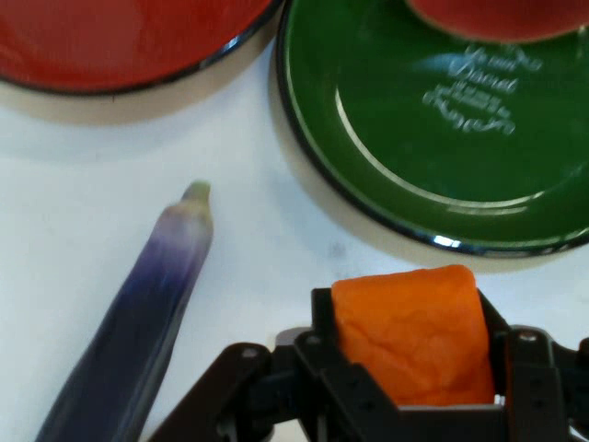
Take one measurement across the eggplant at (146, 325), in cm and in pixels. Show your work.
True size ≈ 3.8 cm
Endpoints: (109, 305), (175, 341)
Size in the image = √((175 − 109)² + (341 − 305)²) = 75 px
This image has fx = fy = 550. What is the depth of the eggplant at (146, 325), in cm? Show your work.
Depth = focal length × true size / size in the image = 550 × 3.8 / 75 = 27.9 cm
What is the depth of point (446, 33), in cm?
33.0
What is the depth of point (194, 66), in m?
0.30
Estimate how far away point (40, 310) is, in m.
0.30
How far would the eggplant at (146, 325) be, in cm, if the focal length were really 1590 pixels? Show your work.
Depth = focal length × true size / size in the image = 1590 × 3.8 / 75 = 80.6 cm
